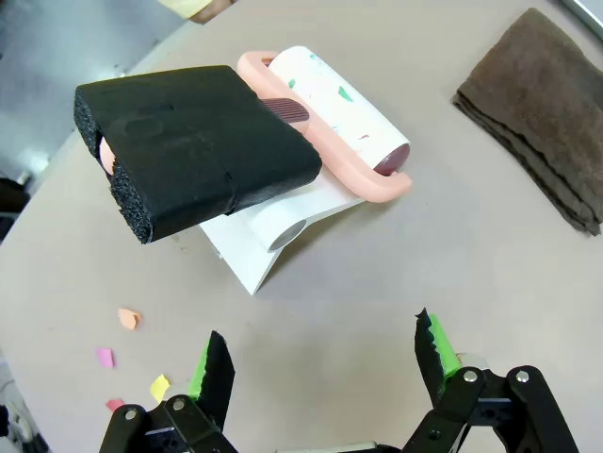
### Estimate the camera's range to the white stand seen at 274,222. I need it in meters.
Estimated at 0.154 meters.

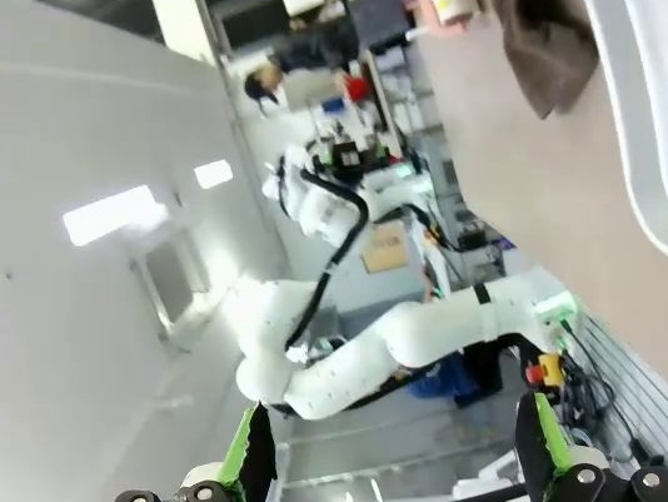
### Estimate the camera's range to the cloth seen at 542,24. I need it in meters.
Estimated at 0.340 meters.

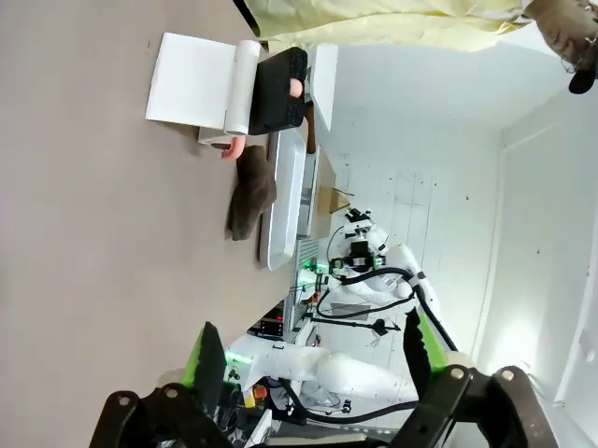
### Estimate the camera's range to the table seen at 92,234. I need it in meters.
Estimated at 0.258 meters.

